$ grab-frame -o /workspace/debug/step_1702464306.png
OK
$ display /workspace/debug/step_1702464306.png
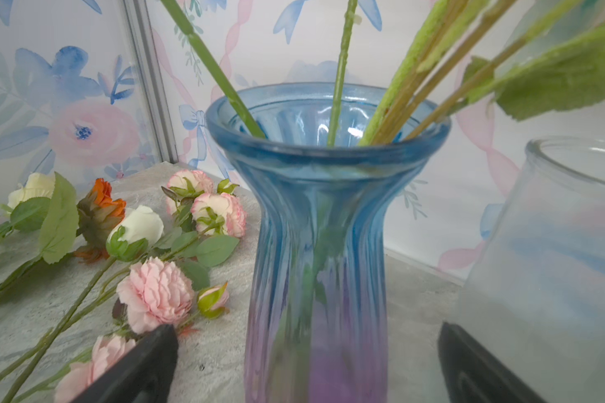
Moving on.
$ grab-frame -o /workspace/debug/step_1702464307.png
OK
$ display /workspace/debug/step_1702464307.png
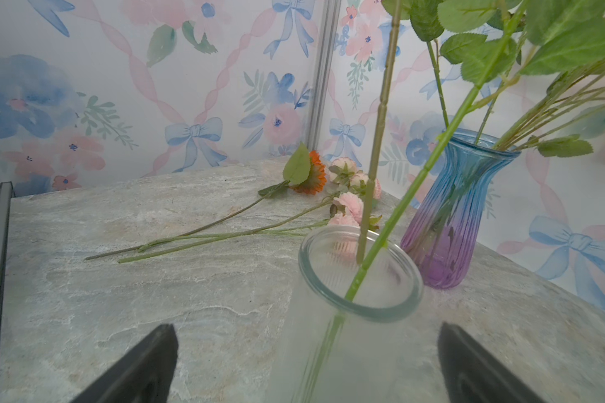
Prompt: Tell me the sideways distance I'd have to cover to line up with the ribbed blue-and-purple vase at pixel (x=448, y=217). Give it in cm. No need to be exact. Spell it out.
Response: right by twenty-one centimetres

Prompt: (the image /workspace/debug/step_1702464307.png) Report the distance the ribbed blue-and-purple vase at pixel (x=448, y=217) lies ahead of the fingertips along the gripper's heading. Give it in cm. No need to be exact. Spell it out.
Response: twenty-nine centimetres

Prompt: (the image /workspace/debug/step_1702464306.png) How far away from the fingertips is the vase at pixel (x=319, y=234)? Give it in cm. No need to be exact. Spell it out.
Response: four centimetres

